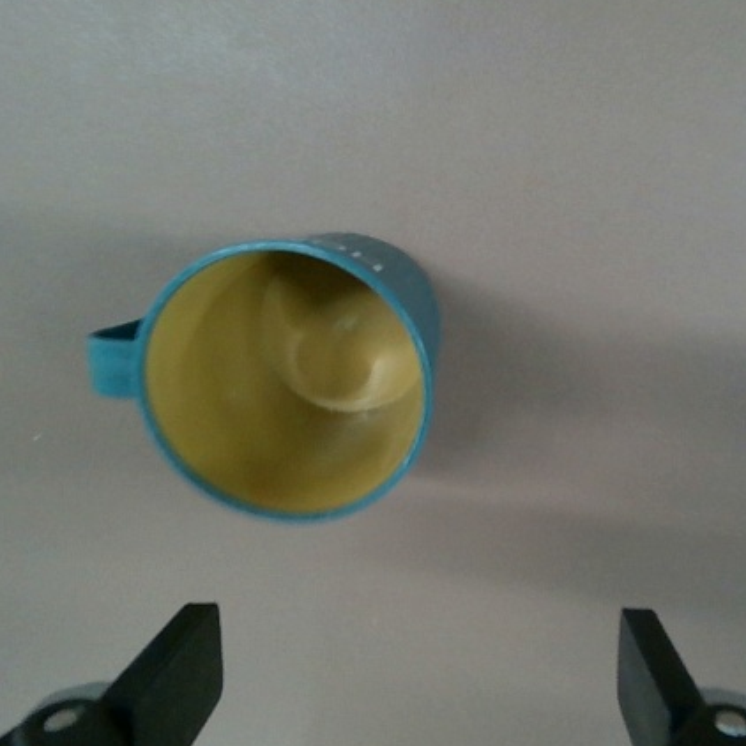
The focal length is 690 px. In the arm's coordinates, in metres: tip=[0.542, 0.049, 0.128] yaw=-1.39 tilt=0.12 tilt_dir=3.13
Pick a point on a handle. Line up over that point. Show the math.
Handle: pixel (110, 349)
Going straight down, the gripper lands at: (449, 442)
Gap right in the image ≈ -0.095 m
Gap up in the image ≈ 0.058 m
Image right, in the arm's axes = (cos(yaw), sin(yaw)) = (cos(-1.39), sin(-1.39)) = (0.180, -0.984)
Image up, in the arm's axes = (-sin(yaw), cos(yaw)) = (0.984, 0.180)
Move = gap right * image right + gap up * image up = -0.095 * (0.180, -0.984) + 0.058 * (0.984, 0.180) = (0.040, 0.104) m
Target = tip + move = (0.542, 0.049) + (0.040, 0.104) = (0.582, 0.153) m
Length of the move = sqrt(0.040^2 + 0.104^2) = 0.111 m
Lined up to begin with (within 0.02 m)? 0.111 >= 0.02, so no
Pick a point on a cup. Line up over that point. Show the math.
Cup: pixel (276, 370)
Going straight down, the gripper lands at: (449, 442)
Gap right in the image ≈ -0.069 m
Gap up in the image ≈ 0.034 m
Image right, in the arm's axes = (cos(yaw), sin(yaw)) = (cos(-1.39), sin(-1.39)) = (0.180, -0.984)
Image up, in the arm's axes = (-sin(yaw), cos(yaw)) = (0.984, 0.180)
Move = gap right * image right + gap up * image up = -0.069 * (0.180, -0.984) + 0.034 * (0.984, 0.180) = (0.021, 0.074) m
Target = tip + move = (0.542, 0.049) + (0.021, 0.074) = (0.563, 0.123) m
Length of the move = sqrt(0.021^2 + 0.074^2) = 0.077 m
Lined up to begin with (within 0.02 m)? 0.077 >= 0.02, so no
